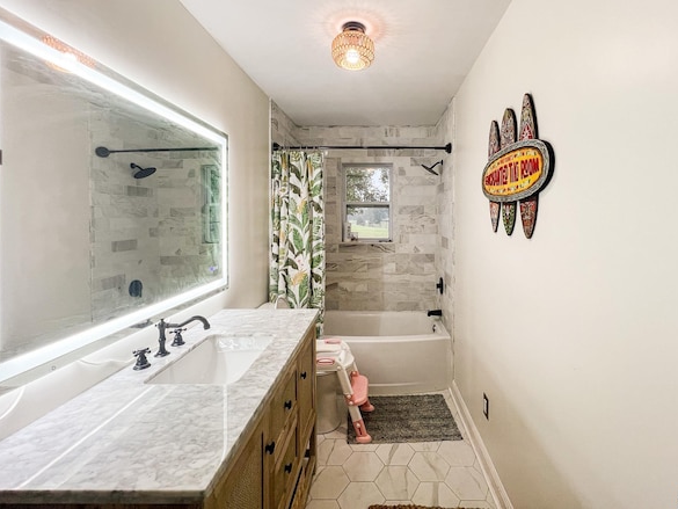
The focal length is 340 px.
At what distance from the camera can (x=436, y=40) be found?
1.91 meters

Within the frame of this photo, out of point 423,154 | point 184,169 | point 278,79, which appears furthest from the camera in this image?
point 423,154

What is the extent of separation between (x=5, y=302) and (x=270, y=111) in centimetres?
242

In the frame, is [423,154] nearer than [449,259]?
No

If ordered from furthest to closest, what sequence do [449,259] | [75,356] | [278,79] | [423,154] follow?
[423,154], [449,259], [278,79], [75,356]

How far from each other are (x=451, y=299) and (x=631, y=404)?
208 centimetres

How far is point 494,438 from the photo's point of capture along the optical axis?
6.02ft

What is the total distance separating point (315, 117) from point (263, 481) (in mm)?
3090

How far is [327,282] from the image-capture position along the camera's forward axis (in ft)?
12.3

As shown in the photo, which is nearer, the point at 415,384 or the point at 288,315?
the point at 288,315

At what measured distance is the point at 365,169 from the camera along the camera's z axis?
12.3ft

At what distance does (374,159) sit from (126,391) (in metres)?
3.14

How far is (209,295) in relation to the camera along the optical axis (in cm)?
189

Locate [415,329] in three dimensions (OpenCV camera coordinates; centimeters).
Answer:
(82, 79, 356)

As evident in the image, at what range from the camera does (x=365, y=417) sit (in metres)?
2.55

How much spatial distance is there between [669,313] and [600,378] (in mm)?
323

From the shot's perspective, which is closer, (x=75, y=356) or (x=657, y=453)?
(x=657, y=453)

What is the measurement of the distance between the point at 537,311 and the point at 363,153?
272cm

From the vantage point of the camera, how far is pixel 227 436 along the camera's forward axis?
2.66 ft

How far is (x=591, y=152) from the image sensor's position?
97 cm

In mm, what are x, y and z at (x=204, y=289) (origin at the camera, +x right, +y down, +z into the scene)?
(-716, 186, 1852)

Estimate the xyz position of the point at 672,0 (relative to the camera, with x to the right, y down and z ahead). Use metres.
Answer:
(0.70, -0.53, 0.68)

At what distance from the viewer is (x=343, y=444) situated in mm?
2249
